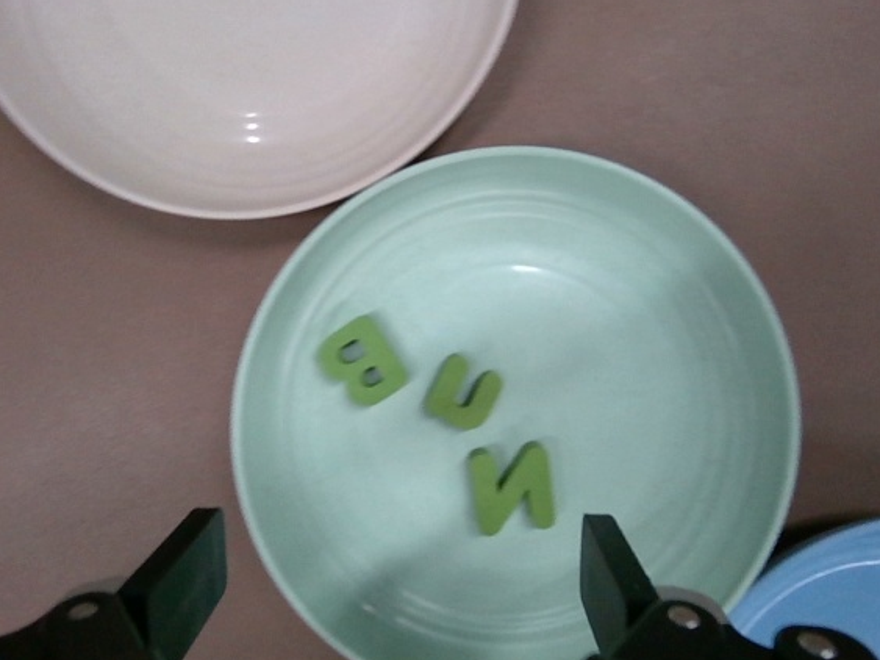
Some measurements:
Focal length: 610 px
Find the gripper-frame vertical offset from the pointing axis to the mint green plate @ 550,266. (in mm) Up: 74 mm.
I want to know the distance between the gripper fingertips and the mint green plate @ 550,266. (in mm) 114 mm.
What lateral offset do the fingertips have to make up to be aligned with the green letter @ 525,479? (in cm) Right: 4 cm.
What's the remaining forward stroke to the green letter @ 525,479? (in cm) 6 cm.
